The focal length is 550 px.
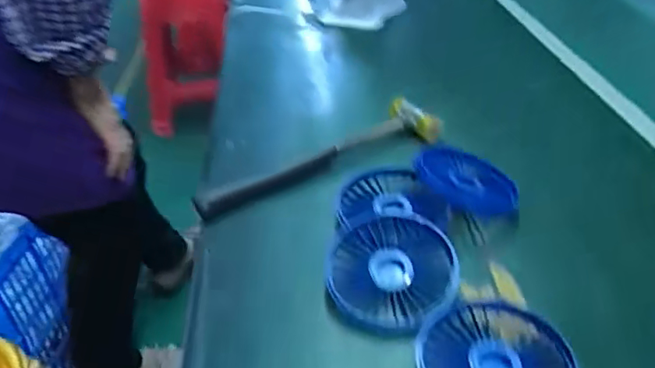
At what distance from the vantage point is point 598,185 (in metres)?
0.478

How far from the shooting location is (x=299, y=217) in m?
0.435

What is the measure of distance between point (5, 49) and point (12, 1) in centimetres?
5.4

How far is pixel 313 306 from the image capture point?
1.190 feet

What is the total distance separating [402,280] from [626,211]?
8.94 inches

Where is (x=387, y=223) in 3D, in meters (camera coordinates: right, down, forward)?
(0.044, 0.029, 0.406)

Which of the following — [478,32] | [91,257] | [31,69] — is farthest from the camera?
[91,257]

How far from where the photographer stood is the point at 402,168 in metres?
0.462

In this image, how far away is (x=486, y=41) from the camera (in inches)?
35.88

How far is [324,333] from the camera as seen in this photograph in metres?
0.345

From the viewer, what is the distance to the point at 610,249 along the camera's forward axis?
47.6 cm

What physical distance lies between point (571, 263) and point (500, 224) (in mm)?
101

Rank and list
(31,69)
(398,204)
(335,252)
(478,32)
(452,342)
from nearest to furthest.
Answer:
(452,342)
(335,252)
(398,204)
(31,69)
(478,32)

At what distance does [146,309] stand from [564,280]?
1049 mm

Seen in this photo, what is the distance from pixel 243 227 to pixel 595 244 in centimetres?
30.3

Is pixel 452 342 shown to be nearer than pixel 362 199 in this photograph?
Yes

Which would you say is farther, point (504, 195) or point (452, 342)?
point (504, 195)

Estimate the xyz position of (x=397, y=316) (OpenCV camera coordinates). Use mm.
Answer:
(45, 86, 354)

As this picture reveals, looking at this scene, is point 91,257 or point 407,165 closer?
point 407,165

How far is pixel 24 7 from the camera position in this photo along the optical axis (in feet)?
1.826

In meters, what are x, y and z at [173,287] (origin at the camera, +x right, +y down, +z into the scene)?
(-0.362, 0.243, 1.292)

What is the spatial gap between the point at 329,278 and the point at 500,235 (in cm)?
15.2

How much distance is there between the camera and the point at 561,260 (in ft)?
1.595
